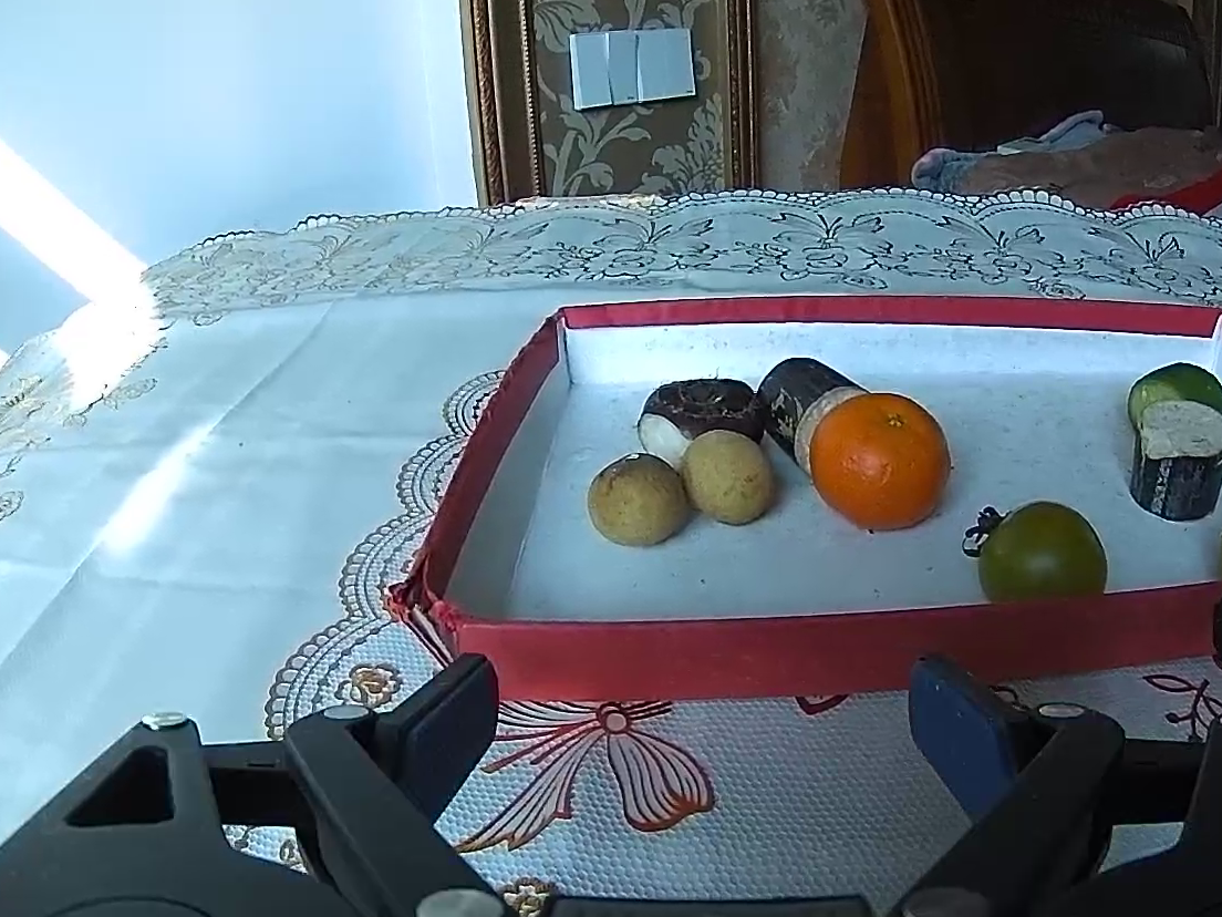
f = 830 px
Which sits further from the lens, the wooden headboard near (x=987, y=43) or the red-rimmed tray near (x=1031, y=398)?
My answer is the wooden headboard.
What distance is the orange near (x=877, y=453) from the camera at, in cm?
The depth is 24.1 centimeters.
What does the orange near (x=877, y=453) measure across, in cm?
About 4.3 centimeters across.
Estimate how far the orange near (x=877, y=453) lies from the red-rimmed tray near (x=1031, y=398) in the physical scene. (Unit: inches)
Around 4.9 inches.
